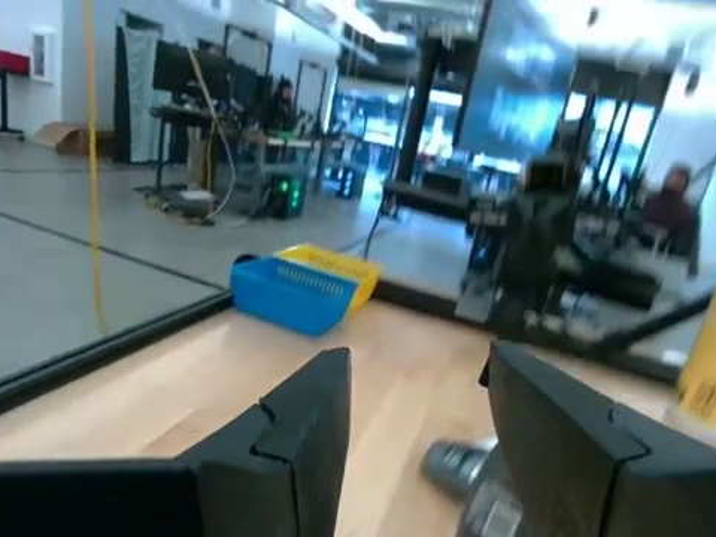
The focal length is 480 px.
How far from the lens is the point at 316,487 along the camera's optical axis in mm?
71

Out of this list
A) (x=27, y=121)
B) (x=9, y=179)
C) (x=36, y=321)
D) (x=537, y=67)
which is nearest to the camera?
(x=537, y=67)

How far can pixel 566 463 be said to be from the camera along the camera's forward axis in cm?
7.0

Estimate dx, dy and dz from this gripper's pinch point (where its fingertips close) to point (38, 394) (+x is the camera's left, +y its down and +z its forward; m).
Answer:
(0.281, 0.086, 0.299)

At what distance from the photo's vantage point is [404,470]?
404mm

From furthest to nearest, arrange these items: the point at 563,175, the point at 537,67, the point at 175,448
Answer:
the point at 537,67, the point at 563,175, the point at 175,448

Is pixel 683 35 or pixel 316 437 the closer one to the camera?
pixel 316 437

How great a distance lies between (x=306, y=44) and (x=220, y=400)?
5499mm

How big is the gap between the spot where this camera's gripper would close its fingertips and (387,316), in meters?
0.636

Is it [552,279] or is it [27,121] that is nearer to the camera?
[552,279]

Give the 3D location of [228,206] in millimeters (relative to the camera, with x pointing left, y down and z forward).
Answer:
(1332, -639, 5051)

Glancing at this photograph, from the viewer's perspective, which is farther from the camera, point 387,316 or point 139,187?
point 139,187

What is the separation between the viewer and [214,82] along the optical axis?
4.756 meters

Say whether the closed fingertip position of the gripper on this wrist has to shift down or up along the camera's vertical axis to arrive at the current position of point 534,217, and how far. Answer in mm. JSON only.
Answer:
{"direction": "up", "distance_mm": 80}

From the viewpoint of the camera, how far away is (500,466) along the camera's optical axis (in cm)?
27.4

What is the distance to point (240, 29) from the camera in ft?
17.303

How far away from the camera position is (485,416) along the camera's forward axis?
1.674ft

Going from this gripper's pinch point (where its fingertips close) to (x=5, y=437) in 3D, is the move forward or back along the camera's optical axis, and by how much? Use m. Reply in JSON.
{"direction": "forward", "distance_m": 0.249}

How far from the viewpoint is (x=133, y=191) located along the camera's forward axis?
5147 mm

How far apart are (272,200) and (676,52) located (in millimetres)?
3847

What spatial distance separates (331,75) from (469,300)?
5056 millimetres

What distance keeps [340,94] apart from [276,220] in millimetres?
1584

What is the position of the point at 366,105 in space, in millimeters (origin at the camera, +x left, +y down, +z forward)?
(-94, -1800, 5345)

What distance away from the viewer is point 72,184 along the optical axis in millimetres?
4989

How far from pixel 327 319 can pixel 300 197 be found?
16.124 ft

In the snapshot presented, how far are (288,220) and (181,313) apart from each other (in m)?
4.688

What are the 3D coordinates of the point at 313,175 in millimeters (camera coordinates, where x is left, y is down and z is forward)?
(503, -1072, 5604)
